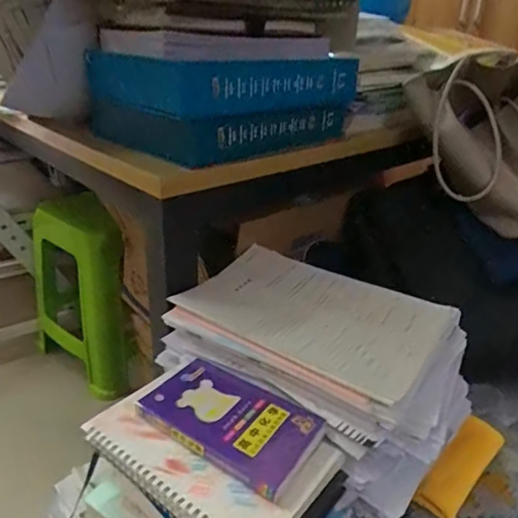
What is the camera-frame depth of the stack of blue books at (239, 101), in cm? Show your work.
Opposite edges: (89, 98), (352, 103)
Actual span parallel to the image plane ≈ 37.1 cm
Span in the image = √((352 − 89)² + (103 − 98)²) = 263 px
Focal length ≈ 480 px
Depth = focal length × actual span ÷ span in the image = 480 × 37.1 ÷ 263 = 67.7 cm
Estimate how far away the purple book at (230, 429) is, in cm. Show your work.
Opposite edges: (167, 378), (301, 465)
Actual span parallel to the image plane ≈ 15.7 cm
Span in the image = √((301 − 167)² + (465 − 378)²) = 160 px
Depth = focal length × actual span ÷ span in the image = 480 × 15.7 ÷ 160 = 47.1 cm
